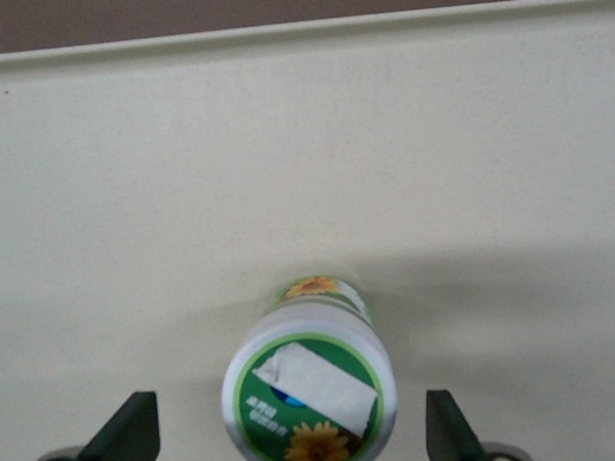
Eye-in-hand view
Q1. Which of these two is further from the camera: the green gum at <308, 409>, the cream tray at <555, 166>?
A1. cream tray

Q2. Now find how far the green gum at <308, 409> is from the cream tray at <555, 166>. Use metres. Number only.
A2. 0.159

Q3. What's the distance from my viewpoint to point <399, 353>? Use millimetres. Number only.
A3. 221

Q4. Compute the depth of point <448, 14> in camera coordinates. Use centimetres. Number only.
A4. 20.1

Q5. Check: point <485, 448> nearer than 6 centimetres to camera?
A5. no

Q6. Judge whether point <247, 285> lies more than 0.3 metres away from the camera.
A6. no

